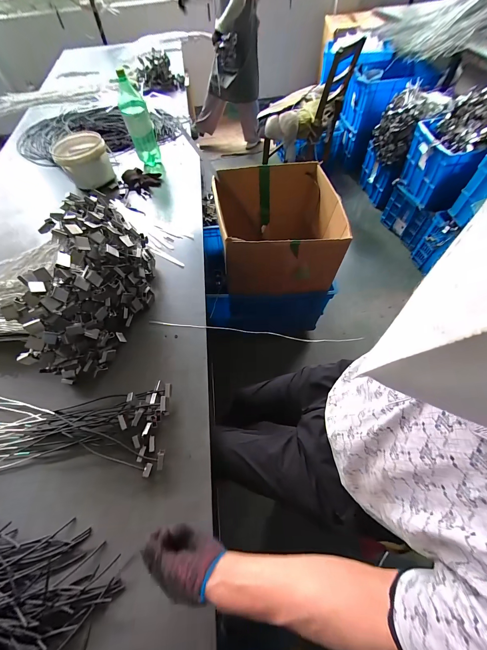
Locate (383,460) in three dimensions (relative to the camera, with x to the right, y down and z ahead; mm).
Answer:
(178, 172, 326)

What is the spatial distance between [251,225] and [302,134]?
3.504 ft

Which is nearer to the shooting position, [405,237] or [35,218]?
[35,218]

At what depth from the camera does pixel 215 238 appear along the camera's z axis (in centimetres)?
148.6

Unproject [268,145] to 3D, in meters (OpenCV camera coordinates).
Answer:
(0.211, -1.534, 2.198)

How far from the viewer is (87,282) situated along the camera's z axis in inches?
24.15

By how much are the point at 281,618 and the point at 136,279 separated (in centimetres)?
74.6

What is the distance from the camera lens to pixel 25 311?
574 millimetres

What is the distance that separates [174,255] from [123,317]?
30.6cm

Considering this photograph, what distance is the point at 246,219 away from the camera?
1.34 meters

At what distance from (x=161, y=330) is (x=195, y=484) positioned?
40.9 cm

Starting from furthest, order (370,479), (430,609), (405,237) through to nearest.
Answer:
(405,237)
(370,479)
(430,609)

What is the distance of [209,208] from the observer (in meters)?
1.68

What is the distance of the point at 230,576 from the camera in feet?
1.24

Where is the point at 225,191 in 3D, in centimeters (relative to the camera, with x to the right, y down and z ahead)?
(-8.4, -63.5, 121.7)

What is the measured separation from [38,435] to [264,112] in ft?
7.38

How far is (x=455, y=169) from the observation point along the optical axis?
155.1 centimetres

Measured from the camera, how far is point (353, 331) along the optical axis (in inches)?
65.29

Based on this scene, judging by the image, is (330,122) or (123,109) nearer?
(123,109)

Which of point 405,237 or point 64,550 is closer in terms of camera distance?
point 64,550

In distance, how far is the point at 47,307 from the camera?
1.863ft

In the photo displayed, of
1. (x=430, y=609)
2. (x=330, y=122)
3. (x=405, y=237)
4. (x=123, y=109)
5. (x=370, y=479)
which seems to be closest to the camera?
(x=430, y=609)

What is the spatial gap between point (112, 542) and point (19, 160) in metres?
1.95
